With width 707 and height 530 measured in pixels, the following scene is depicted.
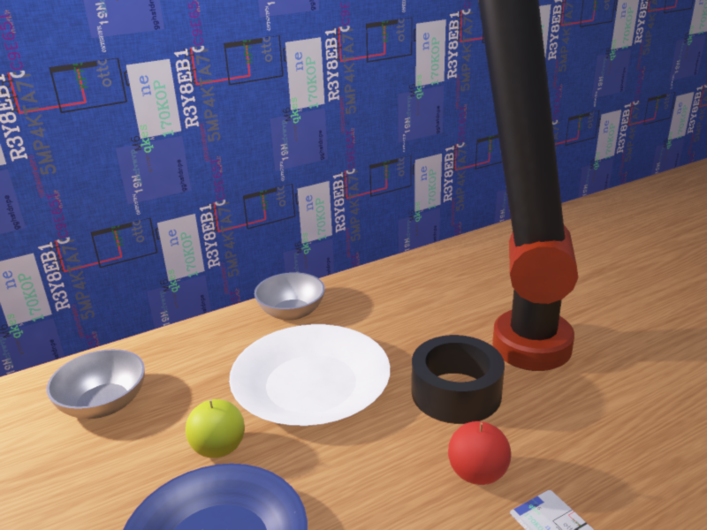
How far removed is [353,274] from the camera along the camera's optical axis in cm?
107.8

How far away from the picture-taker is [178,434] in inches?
30.39

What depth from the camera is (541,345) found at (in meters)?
0.836

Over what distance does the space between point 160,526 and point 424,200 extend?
0.854m

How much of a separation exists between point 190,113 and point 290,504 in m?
0.629

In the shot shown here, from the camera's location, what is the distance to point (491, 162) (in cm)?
138.7

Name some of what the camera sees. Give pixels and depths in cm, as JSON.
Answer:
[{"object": "bowl", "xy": [96, 383], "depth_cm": 84.8}, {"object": "plate", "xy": [309, 374], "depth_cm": 85.1}]

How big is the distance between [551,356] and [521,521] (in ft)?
0.797

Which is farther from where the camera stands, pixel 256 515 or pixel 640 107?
pixel 640 107

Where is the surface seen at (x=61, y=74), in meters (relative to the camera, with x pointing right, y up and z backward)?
(-0.400, 0.261, -0.921)

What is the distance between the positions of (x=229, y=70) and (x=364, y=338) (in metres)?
0.471

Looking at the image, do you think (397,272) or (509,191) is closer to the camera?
(509,191)

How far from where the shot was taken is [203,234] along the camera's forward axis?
3.701ft

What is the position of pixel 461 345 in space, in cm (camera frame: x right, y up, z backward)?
(13.3, -9.9, -82.7)

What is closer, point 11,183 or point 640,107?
point 11,183

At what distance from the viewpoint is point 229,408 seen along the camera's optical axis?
28.58 inches

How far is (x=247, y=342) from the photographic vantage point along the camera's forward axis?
3.035ft

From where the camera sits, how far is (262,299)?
0.984m
